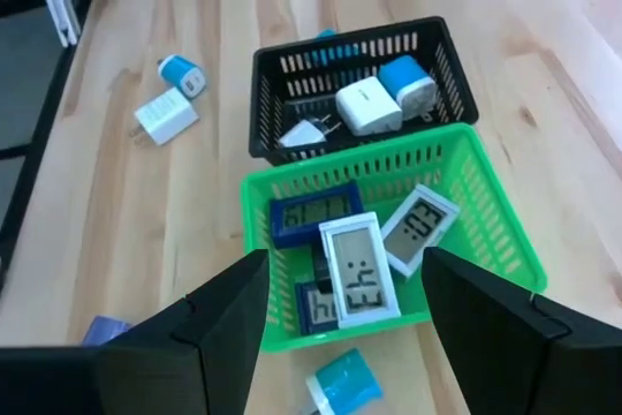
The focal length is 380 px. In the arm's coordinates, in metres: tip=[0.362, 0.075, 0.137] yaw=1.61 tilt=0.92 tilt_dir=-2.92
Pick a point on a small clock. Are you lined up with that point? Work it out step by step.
Small clock: pixel (365, 300)
Going straight down, the gripper lands at: (391, 354)
Offset right in the picture ≈ -0.009 m
Offset up in the picture ≈ 0.023 m
Picture right, in the arm's axes = (cos(yaw), sin(yaw)) = (cos(1.61), sin(1.61)) = (-0.039, 0.999)
Picture up, in the arm's axes = (-sin(yaw), cos(yaw)) = (-0.999, -0.039)
Move = offset right · picture right + offset up · picture up = -0.009 · (-0.039, 0.999) + 0.023 · (-0.999, -0.039) = (-0.023, -0.010) m
Target = tip + move = (0.362, 0.075) + (-0.023, -0.010) = (0.339, 0.065) m
Length of the move = √((-0.023)² + (-0.010)²) = 0.025 m
Lined up (within 0.02 m)? 0.025 ≥ 0.02, so no
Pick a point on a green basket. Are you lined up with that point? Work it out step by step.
Green basket: pixel (434, 157)
Going straight down, the gripper lands at: (391, 354)
Offset right in the picture ≈ 0.043 m
Offset up in the picture ≈ 0.118 m
Picture right, in the arm's axes = (cos(yaw), sin(yaw)) = (cos(1.61), sin(1.61)) = (-0.039, 0.999)
Picture up, in the arm's axes = (-sin(yaw), cos(yaw)) = (-0.999, -0.039)
Move = offset right · picture right + offset up · picture up = 0.043 · (-0.039, 0.999) + 0.118 · (-0.999, -0.039) = (-0.120, 0.038) m
Target = tip + move = (0.362, 0.075) + (-0.120, 0.038) = (0.242, 0.113) m
Length of the move = √((-0.120)² + 0.038²) = 0.126 m
Lined up (within 0.02 m)? 0.126 ≥ 0.02, so no
